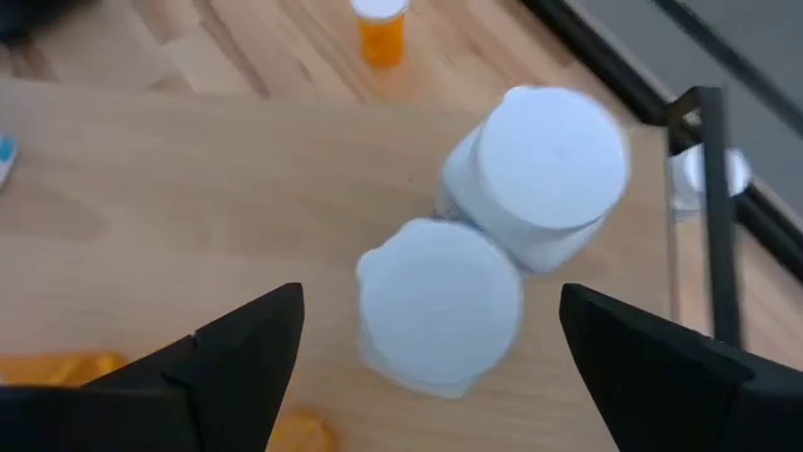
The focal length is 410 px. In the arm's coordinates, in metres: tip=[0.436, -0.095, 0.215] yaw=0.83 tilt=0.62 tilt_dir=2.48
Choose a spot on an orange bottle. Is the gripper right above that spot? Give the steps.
Orange bottle: at (379, 34)
Where the gripper would land: (438, 296)
Offset right in the picture ≈ -0.037 m
Offset up in the picture ≈ 0.225 m
Picture right, in the arm's axes = (cos(yaw), sin(yaw)) = (cos(0.83), sin(0.83)) = (0.675, 0.738)
Picture up, in the arm's axes = (-sin(yaw), cos(yaw)) = (-0.738, 0.675)
Move = offset right × picture right + offset up × picture up = -0.037 × (0.675, 0.738) + 0.225 × (-0.738, 0.675) = (-0.191, 0.125) m
Goal = tip + move = (0.436, -0.095) + (-0.191, 0.125) = (0.245, 0.030) m
Distance to move = √((-0.191)² + 0.125²) = 0.228 m
Lined up (within 0.02 m)? 0.228 ≥ 0.02, so no
